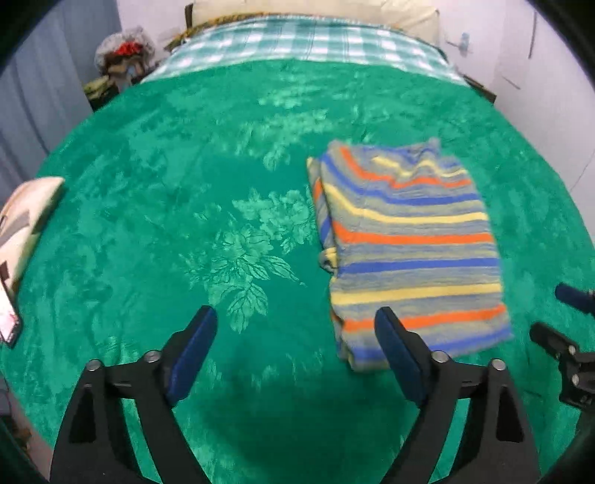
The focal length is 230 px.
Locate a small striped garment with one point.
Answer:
(408, 245)

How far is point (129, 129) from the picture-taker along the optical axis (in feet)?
1.25

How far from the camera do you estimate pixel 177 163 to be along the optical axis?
10.81 inches

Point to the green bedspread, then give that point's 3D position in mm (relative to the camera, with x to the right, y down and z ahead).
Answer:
(222, 167), at (-88, -96, 261)

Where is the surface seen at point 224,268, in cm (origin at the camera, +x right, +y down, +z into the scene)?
(-5.9, 1.8, 18.7)

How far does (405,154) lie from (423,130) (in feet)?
0.44

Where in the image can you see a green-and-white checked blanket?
(298, 41)

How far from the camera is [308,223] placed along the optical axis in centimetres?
21.1

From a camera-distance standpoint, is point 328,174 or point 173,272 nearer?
point 173,272

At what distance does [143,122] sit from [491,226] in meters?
0.68

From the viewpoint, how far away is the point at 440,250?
0.622ft

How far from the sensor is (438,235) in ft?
0.65

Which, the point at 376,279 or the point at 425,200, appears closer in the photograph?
the point at 376,279

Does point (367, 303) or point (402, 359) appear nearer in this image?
point (402, 359)

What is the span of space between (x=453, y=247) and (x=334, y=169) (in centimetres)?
15.5

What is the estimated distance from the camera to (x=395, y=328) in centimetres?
9.0

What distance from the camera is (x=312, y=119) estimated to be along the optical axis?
0.33 meters

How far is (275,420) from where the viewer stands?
12.3 cm

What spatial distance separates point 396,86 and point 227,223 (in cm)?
61.0

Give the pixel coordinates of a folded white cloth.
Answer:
(25, 216)

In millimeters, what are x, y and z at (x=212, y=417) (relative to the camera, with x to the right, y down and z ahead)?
(-57, 120, 121)
